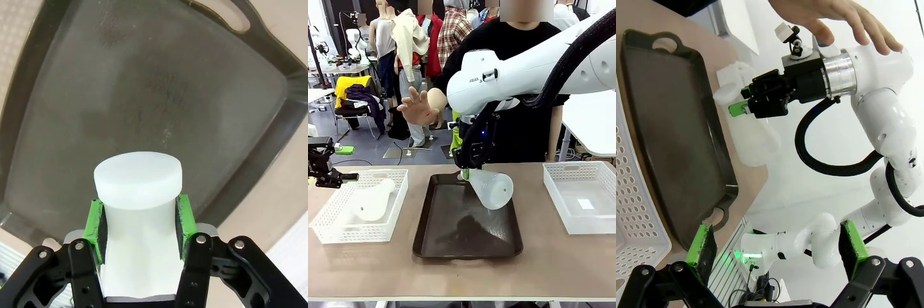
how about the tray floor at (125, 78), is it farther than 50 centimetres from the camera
no
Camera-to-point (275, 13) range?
18.9 centimetres
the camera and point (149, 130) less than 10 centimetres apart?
no
